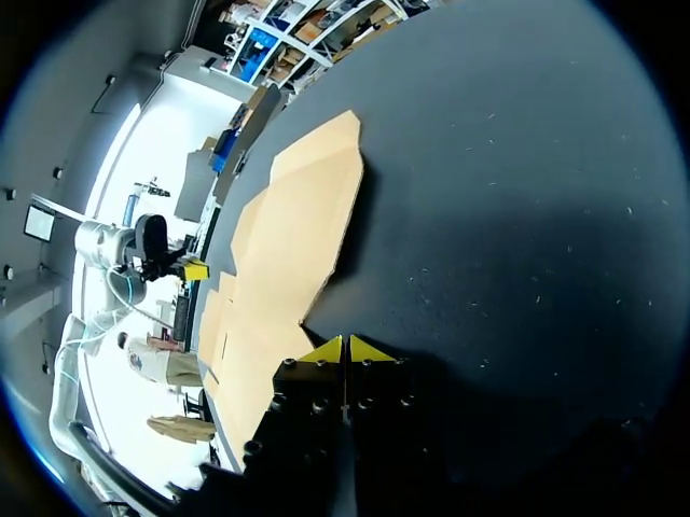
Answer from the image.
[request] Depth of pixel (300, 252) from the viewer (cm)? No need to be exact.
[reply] 17 centimetres
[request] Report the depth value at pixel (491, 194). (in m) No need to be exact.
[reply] 0.08 metres
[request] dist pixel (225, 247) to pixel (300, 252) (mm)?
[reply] 338 millimetres
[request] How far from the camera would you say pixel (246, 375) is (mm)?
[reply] 198 millimetres
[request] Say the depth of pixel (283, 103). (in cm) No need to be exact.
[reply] 193 centimetres
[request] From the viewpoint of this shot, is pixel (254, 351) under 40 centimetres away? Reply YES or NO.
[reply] YES
